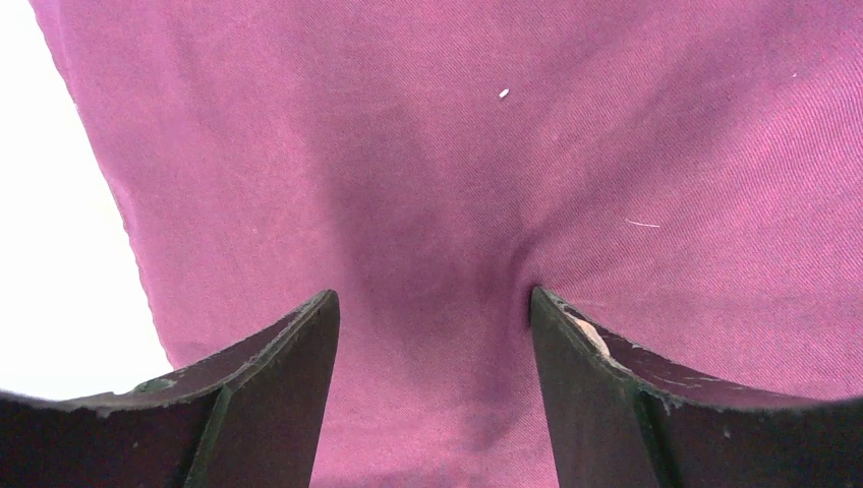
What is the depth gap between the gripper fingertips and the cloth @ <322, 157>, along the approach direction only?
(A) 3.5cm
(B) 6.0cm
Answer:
A
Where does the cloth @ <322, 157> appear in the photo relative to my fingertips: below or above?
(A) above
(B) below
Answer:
A
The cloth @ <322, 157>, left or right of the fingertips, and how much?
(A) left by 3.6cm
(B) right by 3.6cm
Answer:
A
